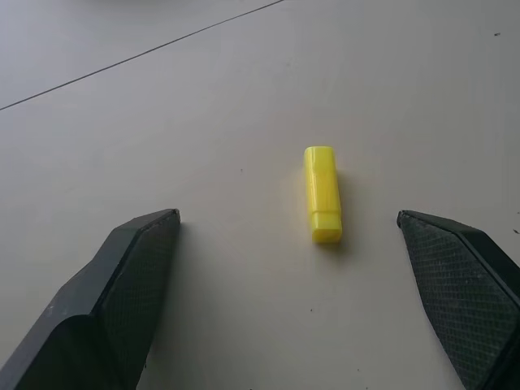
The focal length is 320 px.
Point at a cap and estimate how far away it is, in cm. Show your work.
Pixel: (322, 193)
Endpoints: (319, 145), (326, 243)
Size in pixels = √((326 − 319)² + (243 − 145)²) = 98 px
True size ≈ 3.1 cm
Distance = focal length × true size / size in pixels = 320 × 3.1 / 98 = 10.1 cm
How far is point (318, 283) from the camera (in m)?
0.09
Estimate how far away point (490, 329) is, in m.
0.06
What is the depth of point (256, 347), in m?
0.09
